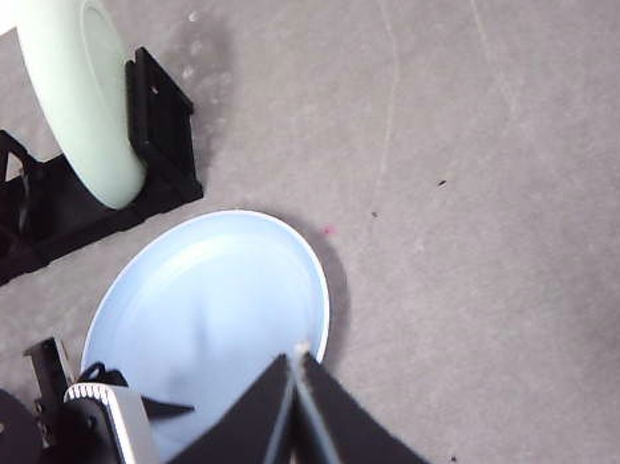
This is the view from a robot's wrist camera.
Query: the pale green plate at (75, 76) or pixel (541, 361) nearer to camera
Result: pixel (541, 361)
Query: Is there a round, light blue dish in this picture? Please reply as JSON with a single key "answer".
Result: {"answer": "yes"}
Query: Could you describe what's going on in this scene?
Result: A light blue plate lies on a grey, slightly marked surface, next to a black rack holding a pale green dish on its edge. Dark gripper parts reach in from the bottom of the view, partly covering the blue plate.
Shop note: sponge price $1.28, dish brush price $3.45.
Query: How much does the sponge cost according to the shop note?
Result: $1.28
